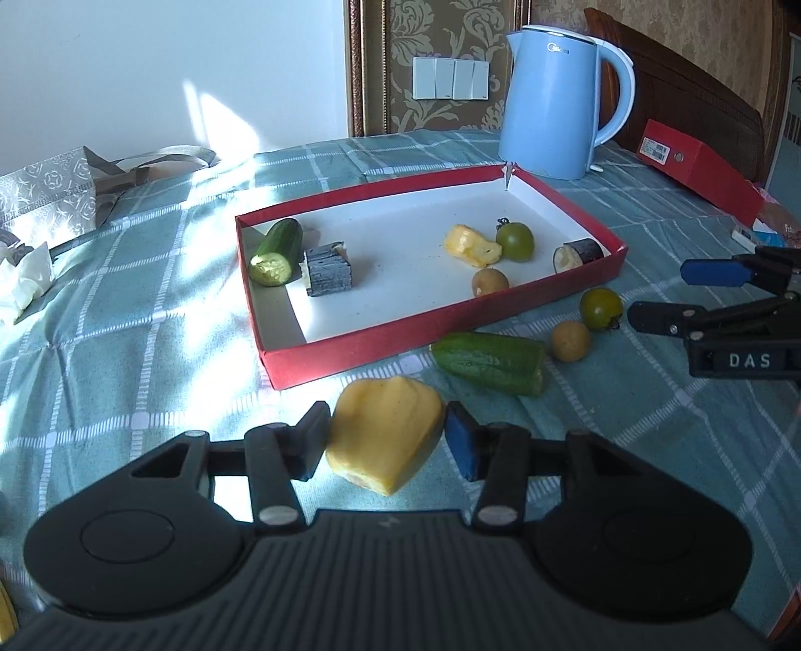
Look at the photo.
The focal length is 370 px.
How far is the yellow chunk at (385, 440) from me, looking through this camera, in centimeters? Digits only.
13.0

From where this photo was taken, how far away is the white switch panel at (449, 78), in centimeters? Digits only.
63.6

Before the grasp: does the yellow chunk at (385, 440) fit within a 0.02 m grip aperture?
Nope

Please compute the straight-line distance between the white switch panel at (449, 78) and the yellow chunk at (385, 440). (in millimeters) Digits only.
741

